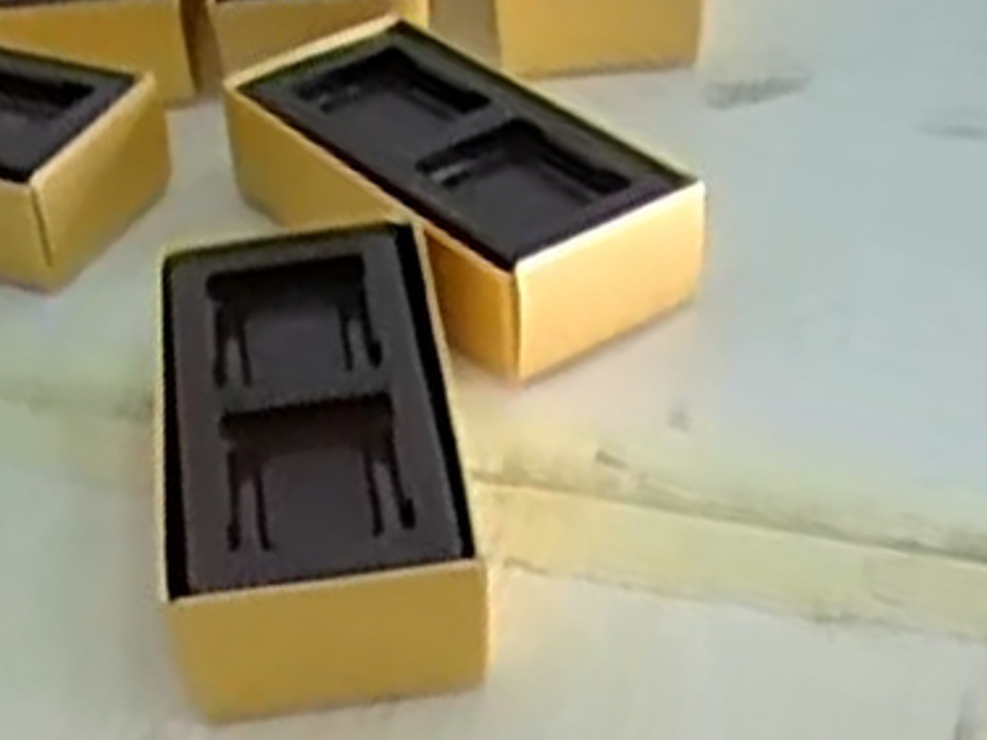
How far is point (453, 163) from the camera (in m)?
0.458
